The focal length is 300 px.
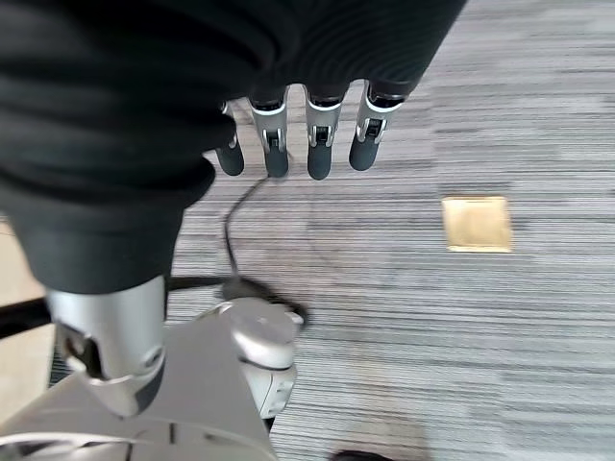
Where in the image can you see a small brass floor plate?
[478, 222]

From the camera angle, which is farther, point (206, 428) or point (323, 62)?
point (206, 428)

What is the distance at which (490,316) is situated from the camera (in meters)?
0.535

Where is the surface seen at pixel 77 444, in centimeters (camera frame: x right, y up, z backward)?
(-6.5, -6.0, -9.1)

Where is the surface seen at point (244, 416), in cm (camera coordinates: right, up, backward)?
(-2.0, -7.1, -12.6)

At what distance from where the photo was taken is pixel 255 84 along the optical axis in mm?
61

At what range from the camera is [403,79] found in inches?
3.54

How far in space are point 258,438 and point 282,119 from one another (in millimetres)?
142

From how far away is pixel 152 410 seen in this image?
0.108m

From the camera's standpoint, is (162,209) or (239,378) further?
(239,378)

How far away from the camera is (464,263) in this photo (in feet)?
1.794

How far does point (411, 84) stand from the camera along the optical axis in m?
0.098

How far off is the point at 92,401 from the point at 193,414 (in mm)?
34

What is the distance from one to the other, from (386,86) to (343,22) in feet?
0.155

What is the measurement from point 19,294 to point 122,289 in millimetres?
525

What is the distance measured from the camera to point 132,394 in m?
0.071

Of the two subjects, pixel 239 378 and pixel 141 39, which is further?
pixel 239 378

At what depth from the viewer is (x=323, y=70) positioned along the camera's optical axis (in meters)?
0.076
